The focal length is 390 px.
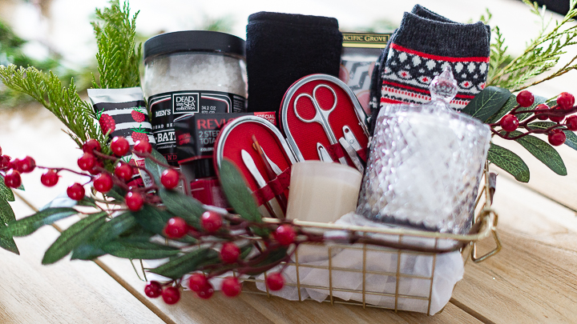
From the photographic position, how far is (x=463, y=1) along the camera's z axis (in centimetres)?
115

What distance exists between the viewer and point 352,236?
0.29 metres

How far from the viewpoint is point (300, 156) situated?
50 centimetres

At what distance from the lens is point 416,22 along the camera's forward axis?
514 millimetres

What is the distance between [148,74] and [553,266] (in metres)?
0.59

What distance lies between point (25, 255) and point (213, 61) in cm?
33

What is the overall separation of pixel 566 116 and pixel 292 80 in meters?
0.34

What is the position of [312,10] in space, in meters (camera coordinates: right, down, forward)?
(0.06, -0.40, 1.01)

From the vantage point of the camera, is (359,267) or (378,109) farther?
(378,109)

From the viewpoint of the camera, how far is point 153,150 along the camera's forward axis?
16.2 inches

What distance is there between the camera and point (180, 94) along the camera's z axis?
0.51 meters

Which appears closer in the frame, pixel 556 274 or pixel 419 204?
pixel 419 204

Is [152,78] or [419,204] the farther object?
[152,78]

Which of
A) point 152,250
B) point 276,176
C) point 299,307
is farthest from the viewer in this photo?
point 276,176

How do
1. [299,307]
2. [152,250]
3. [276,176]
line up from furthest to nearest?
[276,176] → [299,307] → [152,250]

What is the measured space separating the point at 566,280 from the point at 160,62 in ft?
1.90

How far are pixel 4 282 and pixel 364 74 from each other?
21.2 inches

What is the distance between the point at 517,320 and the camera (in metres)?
0.40

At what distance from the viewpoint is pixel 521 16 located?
1.10 m

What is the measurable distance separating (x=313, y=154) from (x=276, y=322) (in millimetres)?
223

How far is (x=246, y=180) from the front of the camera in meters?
0.46

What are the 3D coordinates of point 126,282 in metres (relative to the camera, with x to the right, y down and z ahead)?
(-0.18, 0.14, 0.43)

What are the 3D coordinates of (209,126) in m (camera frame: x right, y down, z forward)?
(-0.09, -0.04, 0.46)
